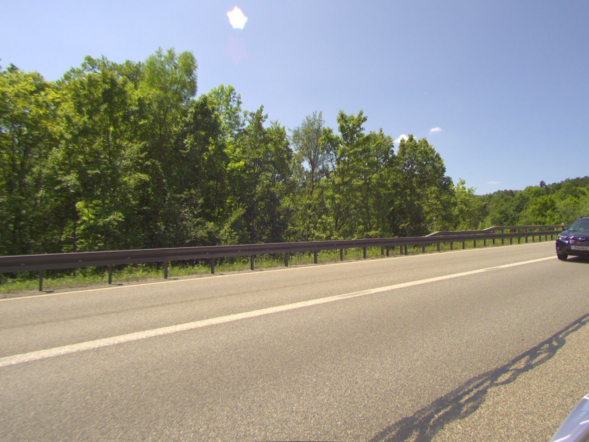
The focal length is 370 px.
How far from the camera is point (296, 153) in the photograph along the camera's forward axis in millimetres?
26007

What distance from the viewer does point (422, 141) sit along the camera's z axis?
2984cm

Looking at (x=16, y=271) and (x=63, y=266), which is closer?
(x=16, y=271)

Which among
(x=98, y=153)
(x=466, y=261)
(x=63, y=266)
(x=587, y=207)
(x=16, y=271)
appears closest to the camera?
(x=16, y=271)

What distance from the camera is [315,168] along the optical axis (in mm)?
25895

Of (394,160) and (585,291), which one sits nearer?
(585,291)

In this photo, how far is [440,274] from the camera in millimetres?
9885

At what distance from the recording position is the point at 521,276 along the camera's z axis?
949cm

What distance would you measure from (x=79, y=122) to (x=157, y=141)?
7.21 metres

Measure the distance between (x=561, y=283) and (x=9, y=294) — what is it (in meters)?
12.2

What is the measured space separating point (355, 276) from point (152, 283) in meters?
4.92

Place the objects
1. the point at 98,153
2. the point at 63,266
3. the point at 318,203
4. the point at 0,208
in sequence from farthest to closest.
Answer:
the point at 318,203
the point at 98,153
the point at 0,208
the point at 63,266

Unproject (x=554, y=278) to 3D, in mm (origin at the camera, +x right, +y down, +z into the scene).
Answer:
(6643, 1411, 9215)

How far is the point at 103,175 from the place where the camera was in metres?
14.0

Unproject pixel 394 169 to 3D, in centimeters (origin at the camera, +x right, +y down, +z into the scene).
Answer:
(840, -420, 3049)

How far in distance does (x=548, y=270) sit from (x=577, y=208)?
2627 inches

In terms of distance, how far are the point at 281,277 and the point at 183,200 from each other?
461 inches

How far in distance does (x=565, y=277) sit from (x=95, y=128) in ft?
55.6

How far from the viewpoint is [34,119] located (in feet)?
51.6

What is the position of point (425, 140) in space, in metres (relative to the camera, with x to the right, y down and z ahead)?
(10.77, -6.32, 29.74)

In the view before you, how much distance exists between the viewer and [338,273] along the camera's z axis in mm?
9920

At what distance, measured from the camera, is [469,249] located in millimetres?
17917

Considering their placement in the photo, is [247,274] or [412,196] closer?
[247,274]
